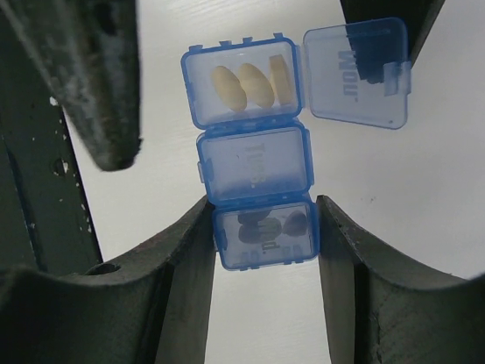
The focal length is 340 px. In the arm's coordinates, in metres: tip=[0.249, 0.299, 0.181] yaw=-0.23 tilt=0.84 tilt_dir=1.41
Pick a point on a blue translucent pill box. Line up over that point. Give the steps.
Blue translucent pill box: at (351, 67)
Going straight down, the gripper lands at: (269, 203)
Offset right in the image ≈ 0.028 m
Offset up in the image ≈ 0.049 m
Image right, in the arm's axes = (cos(yaw), sin(yaw)) = (cos(-0.23), sin(-0.23)) = (0.974, -0.228)
Image up, in the arm's axes = (-sin(yaw), cos(yaw)) = (0.228, 0.974)
Move = offset right * image right + offset up * image up = 0.028 * (0.974, -0.228) + 0.049 * (0.228, 0.974) = (0.038, 0.041) m
Goal = tip + move = (0.249, 0.299) + (0.038, 0.041) = (0.287, 0.340) m
Distance to move = sqrt(0.038^2 + 0.041^2) = 0.056 m
Lined up to begin with (within 0.02 m)? 0.056 >= 0.02, so no
